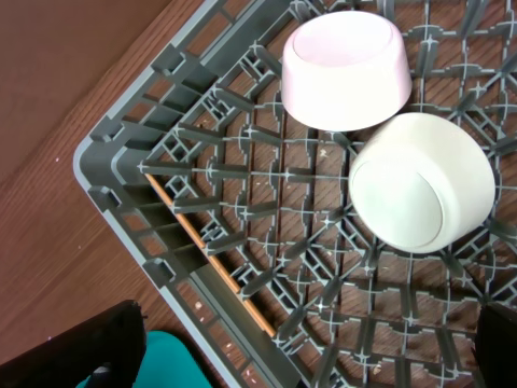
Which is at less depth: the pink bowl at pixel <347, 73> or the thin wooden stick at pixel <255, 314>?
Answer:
The pink bowl.
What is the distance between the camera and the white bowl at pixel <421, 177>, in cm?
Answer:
24.8 centimetres.
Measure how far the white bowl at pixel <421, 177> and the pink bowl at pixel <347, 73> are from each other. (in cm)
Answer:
9.5 centimetres.
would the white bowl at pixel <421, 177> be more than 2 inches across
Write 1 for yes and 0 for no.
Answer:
1
